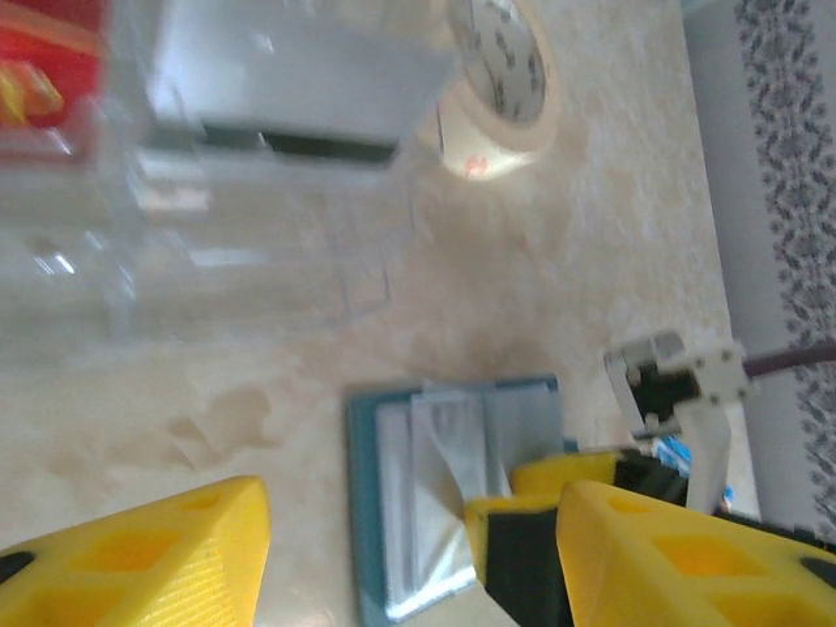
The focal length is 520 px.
When the silver-grey card at (289, 72) is spotted before the red card at (46, 67) during a straight side-to-side glance across the photo, toward which side, right or left, is the glance moving?
left

If the silver-grey card at (289, 72) and the red card at (46, 67) traded places, would the silver-grey card at (289, 72) end up to the left or right of the red card at (46, 67)?
left

